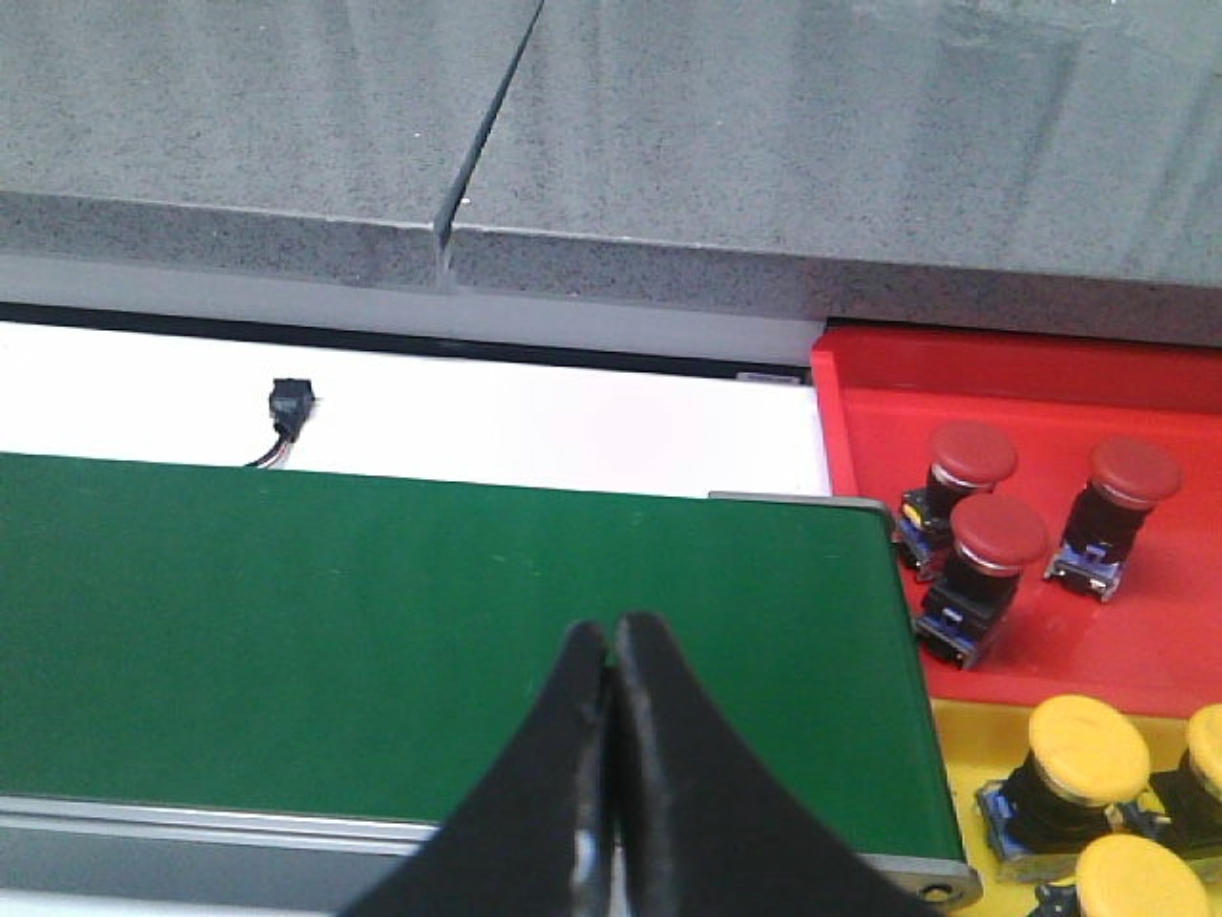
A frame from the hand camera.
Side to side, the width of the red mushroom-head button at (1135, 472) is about 35 mm.
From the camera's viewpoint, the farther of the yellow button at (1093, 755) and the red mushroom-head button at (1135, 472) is the red mushroom-head button.
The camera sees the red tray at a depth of 432 mm.
